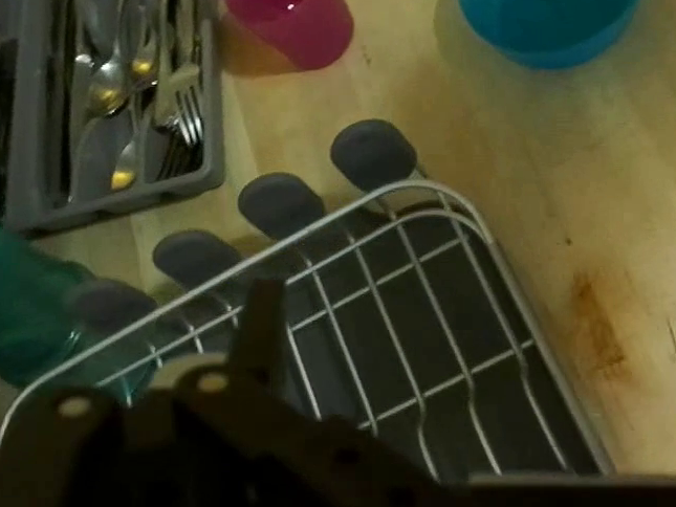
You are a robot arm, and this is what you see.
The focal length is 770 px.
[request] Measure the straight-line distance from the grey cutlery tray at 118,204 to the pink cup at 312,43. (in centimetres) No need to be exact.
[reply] That's roughly 19 cm.
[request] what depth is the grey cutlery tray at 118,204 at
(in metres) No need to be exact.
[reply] Depth: 0.58 m.
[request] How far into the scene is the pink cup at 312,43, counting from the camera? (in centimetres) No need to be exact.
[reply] 55 cm, roughly.
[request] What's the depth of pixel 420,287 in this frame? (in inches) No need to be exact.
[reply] Depth: 18 in.
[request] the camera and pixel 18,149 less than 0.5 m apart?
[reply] no
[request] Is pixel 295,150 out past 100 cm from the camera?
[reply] no
